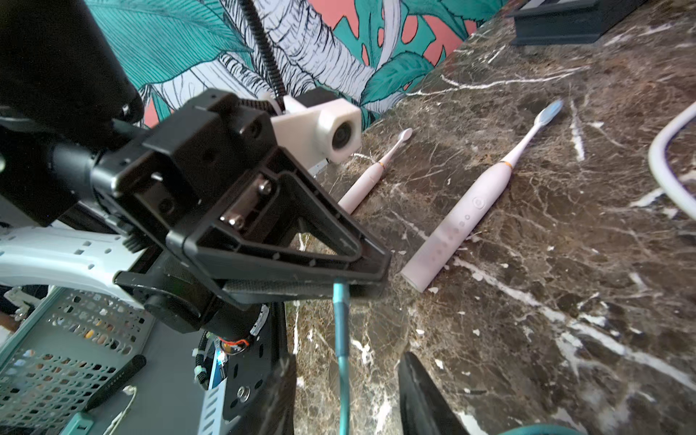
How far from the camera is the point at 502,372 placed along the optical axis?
5.98 inches

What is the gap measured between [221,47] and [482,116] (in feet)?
1.443

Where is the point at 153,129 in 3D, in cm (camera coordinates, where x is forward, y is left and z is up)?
(9.6, 7.6, 3.5)

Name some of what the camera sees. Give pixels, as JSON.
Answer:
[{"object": "teal cable", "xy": [342, 339]}]

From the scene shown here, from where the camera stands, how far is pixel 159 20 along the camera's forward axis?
1.279ft

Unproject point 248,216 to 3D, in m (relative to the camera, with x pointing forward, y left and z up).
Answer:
(0.111, 0.044, 0.003)

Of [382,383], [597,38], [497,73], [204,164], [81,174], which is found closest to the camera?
[204,164]

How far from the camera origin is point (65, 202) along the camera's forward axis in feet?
0.491

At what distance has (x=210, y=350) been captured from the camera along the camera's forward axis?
0.344m

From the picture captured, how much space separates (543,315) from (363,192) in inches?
9.41

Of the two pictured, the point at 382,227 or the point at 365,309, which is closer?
the point at 365,309

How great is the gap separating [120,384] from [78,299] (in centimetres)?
16.3

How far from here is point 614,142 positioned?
7.69 inches

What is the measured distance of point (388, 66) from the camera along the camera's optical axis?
521mm

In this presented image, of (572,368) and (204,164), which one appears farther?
(572,368)

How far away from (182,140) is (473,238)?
221 millimetres

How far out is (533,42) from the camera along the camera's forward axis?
0.339 m

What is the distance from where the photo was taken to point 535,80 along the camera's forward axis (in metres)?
0.295
